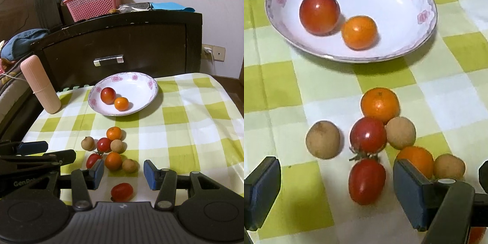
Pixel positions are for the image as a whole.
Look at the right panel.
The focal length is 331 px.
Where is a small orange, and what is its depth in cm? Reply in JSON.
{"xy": [360, 31], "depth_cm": 32.1}
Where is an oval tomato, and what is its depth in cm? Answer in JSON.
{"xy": [366, 181], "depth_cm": 23.2}
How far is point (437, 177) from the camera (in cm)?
24.5
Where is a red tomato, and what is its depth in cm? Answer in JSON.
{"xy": [318, 13], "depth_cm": 32.4}
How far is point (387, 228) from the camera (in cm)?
22.9
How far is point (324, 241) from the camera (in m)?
0.219
